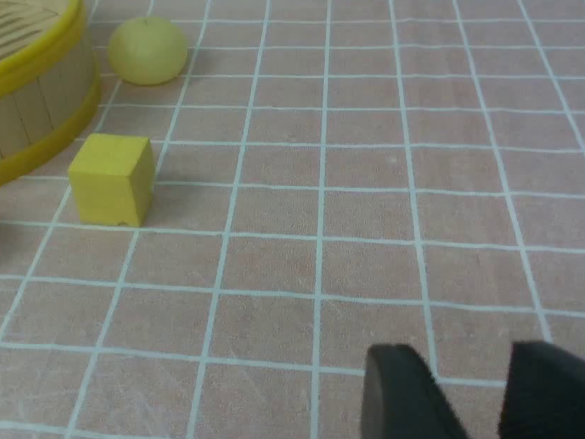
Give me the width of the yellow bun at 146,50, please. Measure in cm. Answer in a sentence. Width-wise, the yellow bun at 146,50 comes in at 5.6 cm.
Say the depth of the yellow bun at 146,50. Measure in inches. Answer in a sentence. Looking through the camera, the yellow bun at 146,50 is about 16.8 in away.
